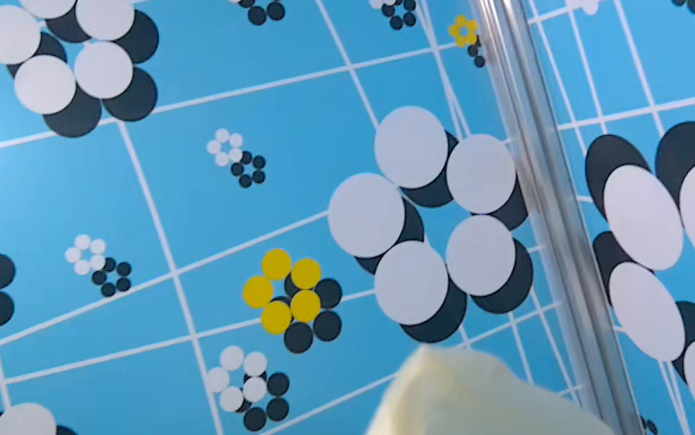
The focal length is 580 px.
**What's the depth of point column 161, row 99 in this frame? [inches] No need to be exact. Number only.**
21

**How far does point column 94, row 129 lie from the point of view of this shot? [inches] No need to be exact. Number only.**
21

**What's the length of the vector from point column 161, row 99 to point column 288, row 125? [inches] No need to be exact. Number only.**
5

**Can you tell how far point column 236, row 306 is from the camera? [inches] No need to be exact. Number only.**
22

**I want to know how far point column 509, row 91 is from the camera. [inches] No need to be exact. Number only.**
23

